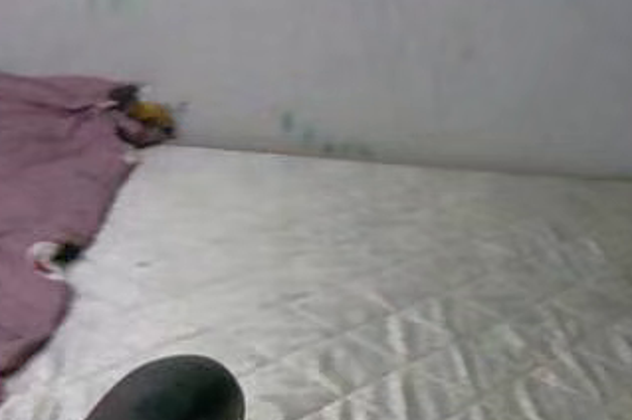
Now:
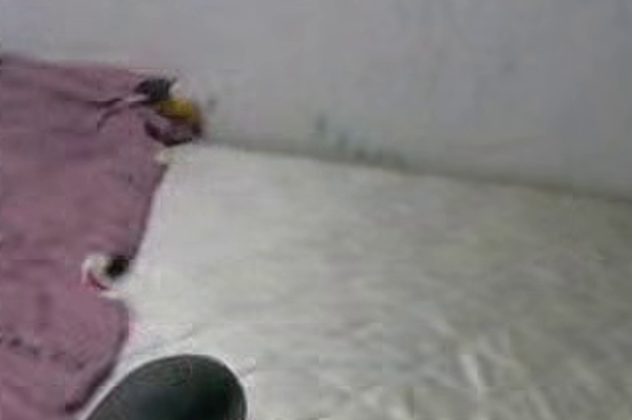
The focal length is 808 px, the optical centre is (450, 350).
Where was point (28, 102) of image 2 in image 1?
[5, 112]
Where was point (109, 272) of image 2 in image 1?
[58, 258]
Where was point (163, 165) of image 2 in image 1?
[130, 164]
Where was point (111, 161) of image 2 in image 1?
[79, 162]
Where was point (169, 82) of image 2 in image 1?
[136, 87]
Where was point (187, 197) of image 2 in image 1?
[148, 191]
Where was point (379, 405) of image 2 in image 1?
[297, 367]
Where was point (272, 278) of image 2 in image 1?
[217, 260]
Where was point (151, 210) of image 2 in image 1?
[112, 205]
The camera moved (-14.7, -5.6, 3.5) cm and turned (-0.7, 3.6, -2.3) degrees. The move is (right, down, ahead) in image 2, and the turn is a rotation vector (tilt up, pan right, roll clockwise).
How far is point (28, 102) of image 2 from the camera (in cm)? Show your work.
Same point in image 1: (5, 112)
Lens distortion: small
Without the rotation = (5, 112) rotated by (0.7, -3.6, 2.3) degrees = (-55, 73)
Shift in x = -55 - 28 = -83 px
Pixels from centre = -55 - 450 = -505 px
Depth = (focal length * move right - pixels from centre * move ahead) / shift = (808 * (-14.7) - (-505) * 3.5) / (-83) = (-11877.6 - (-1767.5)) / (-83) = -10110.1 / (-83) = 121.8 cm
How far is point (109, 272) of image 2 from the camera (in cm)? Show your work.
Same point in image 1: (58, 258)
Lens distortion: small
Without the rotation = (58, 258) rotated by (0.7, -3.6, 2.3) degrees = (-3, 227)
Shift in x = -3 - 109 = -112 px
Pixels from centre = -3 - 450 = -453 px
Depth = (focal length * move right - pixels from centre * move ahead) / shift = (808 * (-14.7) - (-453) * 3.5) / (-112) = (-11877.6 - (-1585.5)) / (-112) = -10292.1 / (-112) = 91.9 cm
